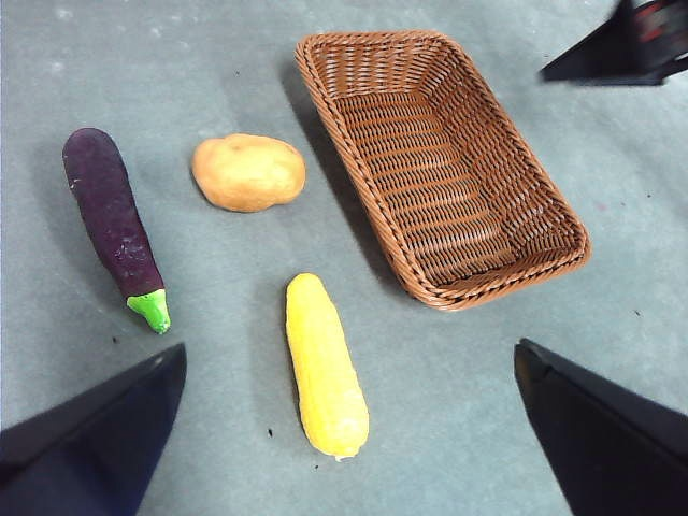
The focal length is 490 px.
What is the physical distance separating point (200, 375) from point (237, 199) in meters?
0.139

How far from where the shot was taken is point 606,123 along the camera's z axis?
2.190 ft

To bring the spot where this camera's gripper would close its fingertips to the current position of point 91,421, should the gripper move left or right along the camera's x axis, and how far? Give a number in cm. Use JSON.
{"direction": "left", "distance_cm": 4.8}

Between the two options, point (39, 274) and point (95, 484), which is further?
point (39, 274)

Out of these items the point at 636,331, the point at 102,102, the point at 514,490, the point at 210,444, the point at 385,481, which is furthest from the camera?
the point at 636,331

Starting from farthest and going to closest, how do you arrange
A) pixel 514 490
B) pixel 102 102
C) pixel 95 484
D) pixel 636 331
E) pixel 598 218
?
pixel 598 218 > pixel 636 331 > pixel 102 102 > pixel 514 490 > pixel 95 484

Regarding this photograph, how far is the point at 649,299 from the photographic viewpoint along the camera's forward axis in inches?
20.55

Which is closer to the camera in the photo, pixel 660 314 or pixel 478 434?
pixel 478 434

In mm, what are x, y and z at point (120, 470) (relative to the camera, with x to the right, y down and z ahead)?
(-47, 43, 100)

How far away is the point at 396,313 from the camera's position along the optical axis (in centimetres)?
42.0

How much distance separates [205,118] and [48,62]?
143 mm

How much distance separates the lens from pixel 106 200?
1.153 ft

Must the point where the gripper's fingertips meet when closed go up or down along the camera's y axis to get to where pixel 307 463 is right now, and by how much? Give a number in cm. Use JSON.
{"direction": "down", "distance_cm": 11.5}

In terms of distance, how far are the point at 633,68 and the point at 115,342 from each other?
43.7cm

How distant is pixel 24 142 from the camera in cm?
39.4

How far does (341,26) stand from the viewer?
598mm

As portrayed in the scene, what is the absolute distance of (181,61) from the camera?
489 mm

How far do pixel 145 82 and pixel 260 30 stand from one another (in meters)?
0.154

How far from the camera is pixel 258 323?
378mm

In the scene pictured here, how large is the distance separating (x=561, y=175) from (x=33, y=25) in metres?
0.572

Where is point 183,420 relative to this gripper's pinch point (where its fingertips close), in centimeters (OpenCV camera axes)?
(-11.3, 8.2, 19.6)

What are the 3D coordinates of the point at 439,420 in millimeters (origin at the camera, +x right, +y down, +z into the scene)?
(68, 127, 384)

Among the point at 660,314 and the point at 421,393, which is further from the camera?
the point at 660,314

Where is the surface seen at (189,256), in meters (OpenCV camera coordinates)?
(-0.129, -0.002, 0.389)

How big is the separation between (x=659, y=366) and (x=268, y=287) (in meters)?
0.387

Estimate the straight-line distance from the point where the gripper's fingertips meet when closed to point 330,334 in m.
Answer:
0.218

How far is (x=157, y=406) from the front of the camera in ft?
0.370
